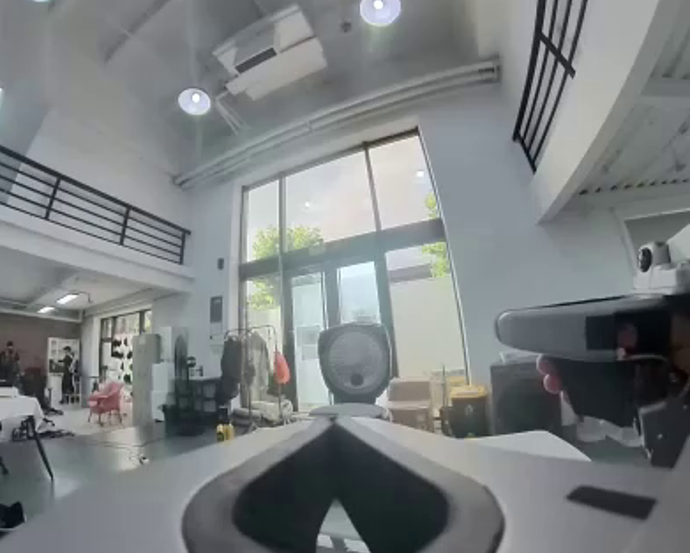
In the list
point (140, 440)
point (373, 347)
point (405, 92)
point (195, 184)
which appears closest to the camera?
point (373, 347)

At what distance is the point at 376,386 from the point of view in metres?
0.852

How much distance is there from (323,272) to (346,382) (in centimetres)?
325.2

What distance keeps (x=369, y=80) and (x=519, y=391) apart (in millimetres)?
4856

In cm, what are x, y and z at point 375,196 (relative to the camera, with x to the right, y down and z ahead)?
(47.6, -124.5, 407.7)

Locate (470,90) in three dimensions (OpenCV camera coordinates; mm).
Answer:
(1996, -2912, 3531)

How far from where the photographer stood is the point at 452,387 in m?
3.118

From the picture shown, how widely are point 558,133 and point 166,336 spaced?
20.361 ft

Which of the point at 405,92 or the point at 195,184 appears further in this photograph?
the point at 195,184

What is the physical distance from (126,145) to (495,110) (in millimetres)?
6195

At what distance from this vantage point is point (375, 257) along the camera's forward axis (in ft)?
12.732

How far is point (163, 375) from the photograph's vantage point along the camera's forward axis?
151.62 inches

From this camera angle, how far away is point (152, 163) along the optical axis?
4.252 meters

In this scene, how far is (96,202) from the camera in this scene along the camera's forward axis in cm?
315.6

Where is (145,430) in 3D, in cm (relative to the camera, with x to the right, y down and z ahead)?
(-309.3, 241.0, 315.6)

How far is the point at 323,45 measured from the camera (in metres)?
3.491

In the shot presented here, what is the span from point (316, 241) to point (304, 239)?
0.241 metres

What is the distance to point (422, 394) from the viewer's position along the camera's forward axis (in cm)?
280.4

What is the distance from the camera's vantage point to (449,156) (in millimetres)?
3530

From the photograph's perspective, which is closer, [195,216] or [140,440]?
[140,440]

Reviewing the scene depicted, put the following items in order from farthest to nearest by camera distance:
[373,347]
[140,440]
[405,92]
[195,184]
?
1. [195,184]
2. [405,92]
3. [140,440]
4. [373,347]

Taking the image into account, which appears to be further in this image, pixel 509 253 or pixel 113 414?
pixel 113 414

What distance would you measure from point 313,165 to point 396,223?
78.86 inches
